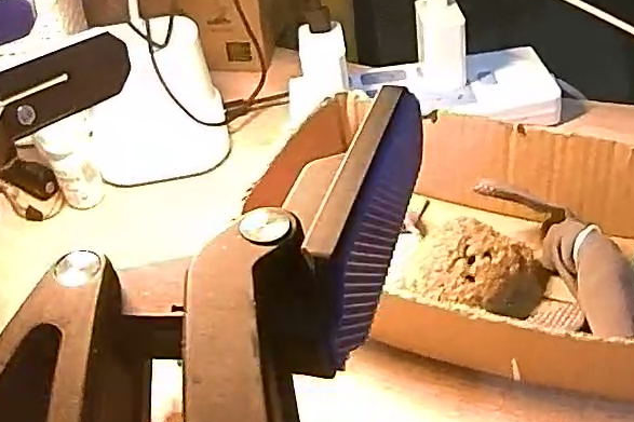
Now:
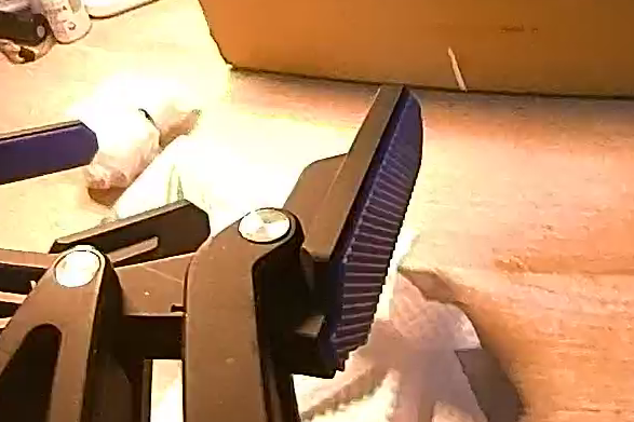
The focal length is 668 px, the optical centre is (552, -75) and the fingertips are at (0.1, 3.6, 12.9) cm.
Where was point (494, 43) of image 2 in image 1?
[561, 364]
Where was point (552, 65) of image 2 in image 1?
[616, 385]
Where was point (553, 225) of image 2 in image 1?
out of view
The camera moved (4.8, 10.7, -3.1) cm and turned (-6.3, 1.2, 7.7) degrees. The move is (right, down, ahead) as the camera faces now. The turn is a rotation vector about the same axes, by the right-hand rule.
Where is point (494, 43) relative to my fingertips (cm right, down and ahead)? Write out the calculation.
Match in image 1: (561, 364)
Lens distortion: too large to triangulate
Depth ≈ 29.3 cm
Right of the camera = (x − centre x) × depth / focal length = (494 − 552) × 29.3 / 668 = -2.5 cm
Down from the camera = (y − centre y) × depth / focal length = (43 − (-75)) × 29.3 / 668 = 5.2 cm
Offset = (right, down, depth) − fingertips = (-2.5, 5.2, 29.3) − (0.1, 3.6, 12.9) = (-2.6, 1.6, 16.4) cm
Between the fingers? no
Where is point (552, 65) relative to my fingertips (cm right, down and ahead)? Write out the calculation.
Match in image 1: (616, 385)
Lens distortion: too large to triangulate
Depth ≈ 29.5 cm
Right of the camera = (x − centre x) × depth / focal length = (552 − 552) × 29.5 / 668 = 0.0 cm
Down from the camera = (y − centre y) × depth / focal length = (65 − (-75)) × 29.5 / 668 = 6.2 cm
Offset = (right, down, depth) − fingertips = (0.0, 6.2, 29.5) − (0.1, 3.6, 12.9) = (-0.1, 2.6, 16.6) cm
Between the fingers? no
